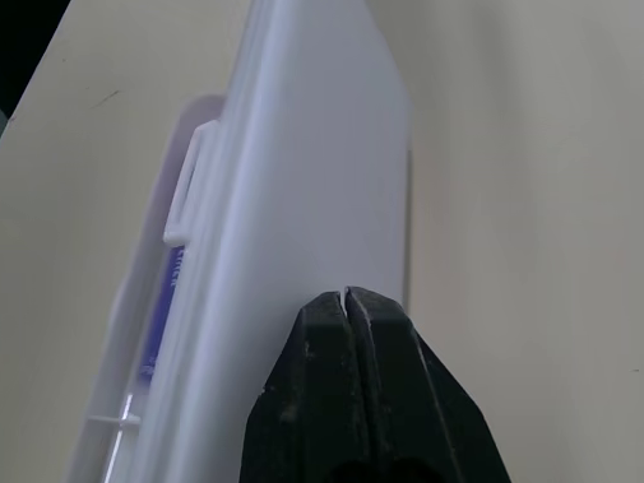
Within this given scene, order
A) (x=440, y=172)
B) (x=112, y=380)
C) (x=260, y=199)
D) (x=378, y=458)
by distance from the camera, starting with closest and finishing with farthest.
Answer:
(x=378, y=458) < (x=260, y=199) < (x=112, y=380) < (x=440, y=172)

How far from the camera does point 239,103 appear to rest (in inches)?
3.70

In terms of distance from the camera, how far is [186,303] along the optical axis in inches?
3.06

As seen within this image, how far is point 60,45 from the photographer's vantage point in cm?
25.6

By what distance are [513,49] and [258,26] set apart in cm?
18.9

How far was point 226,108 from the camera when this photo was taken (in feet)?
0.313

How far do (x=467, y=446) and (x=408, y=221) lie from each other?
0.475ft

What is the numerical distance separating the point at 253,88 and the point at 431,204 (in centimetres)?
12.3

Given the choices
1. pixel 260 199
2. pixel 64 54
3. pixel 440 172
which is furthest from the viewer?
pixel 64 54

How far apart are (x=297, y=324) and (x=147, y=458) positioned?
0.096 feet

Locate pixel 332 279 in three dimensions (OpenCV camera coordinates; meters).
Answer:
(0.002, 0.008, 0.108)

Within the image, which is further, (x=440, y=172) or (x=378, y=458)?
(x=440, y=172)

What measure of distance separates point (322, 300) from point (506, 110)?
18.1 centimetres

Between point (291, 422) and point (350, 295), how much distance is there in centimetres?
3.0

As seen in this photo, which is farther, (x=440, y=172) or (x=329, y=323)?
(x=440, y=172)

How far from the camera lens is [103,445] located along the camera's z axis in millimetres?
162

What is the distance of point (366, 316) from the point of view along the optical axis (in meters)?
0.077

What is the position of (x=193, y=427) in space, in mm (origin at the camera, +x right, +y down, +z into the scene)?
(-18, 27, 71)

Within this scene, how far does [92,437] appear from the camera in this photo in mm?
164

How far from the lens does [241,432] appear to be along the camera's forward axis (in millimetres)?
78

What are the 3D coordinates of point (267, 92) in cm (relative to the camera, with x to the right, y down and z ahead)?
(-1.0, -2.9, 9.6)

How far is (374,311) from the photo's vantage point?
0.078 metres
